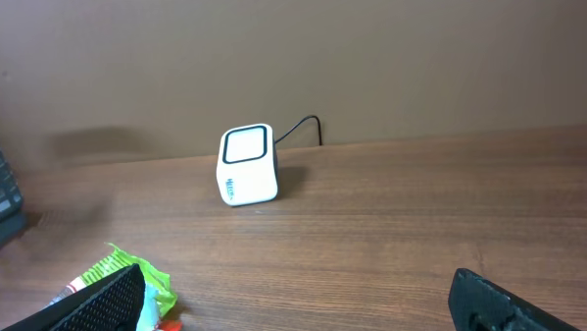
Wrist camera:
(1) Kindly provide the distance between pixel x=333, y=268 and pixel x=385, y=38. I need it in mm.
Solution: approx. 378 mm
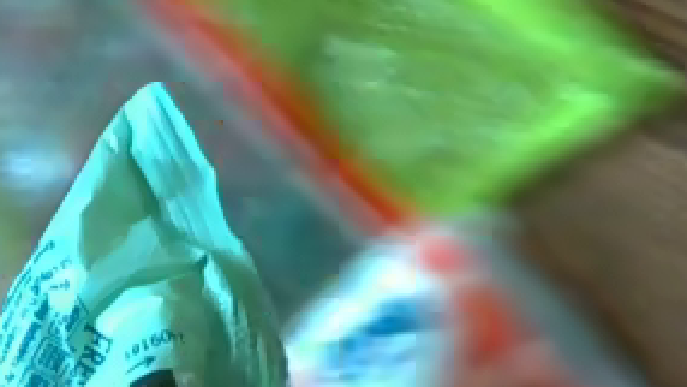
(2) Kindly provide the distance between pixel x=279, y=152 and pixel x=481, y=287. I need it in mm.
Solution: approx. 48 mm
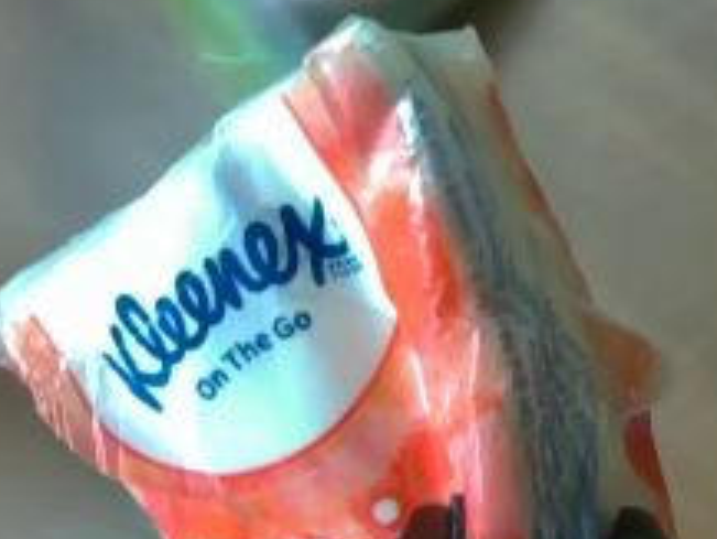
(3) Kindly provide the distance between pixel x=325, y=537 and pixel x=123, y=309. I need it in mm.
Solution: approx. 29 mm
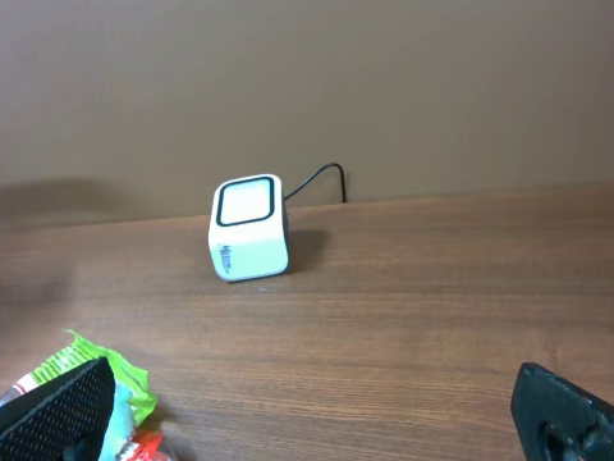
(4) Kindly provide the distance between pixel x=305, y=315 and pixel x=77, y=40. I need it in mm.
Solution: approx. 535 mm
